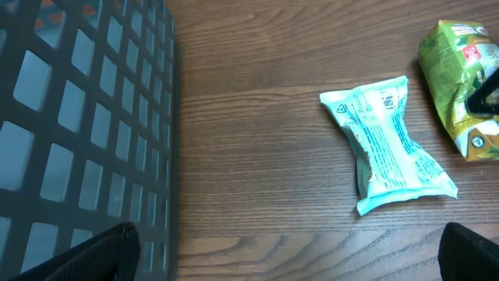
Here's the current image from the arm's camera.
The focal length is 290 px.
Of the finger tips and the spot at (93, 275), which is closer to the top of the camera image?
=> the finger tips
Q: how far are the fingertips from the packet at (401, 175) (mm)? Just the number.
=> 170
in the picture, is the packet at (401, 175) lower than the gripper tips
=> no
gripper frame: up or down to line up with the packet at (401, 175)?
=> down
